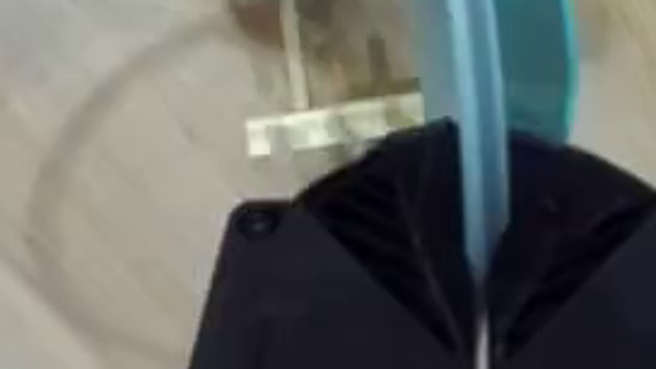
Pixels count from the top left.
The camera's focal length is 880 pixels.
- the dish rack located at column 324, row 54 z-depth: 15.5 inches
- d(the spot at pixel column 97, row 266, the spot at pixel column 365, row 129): 5.0 inches
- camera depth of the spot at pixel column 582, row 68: 16.0 inches
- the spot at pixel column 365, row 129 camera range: 15.2 inches
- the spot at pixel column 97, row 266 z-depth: 15.9 inches
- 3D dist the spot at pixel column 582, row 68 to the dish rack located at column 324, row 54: 4.8 inches
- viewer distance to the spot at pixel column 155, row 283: 16.1 inches
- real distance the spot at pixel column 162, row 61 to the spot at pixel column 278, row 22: 2.0 inches
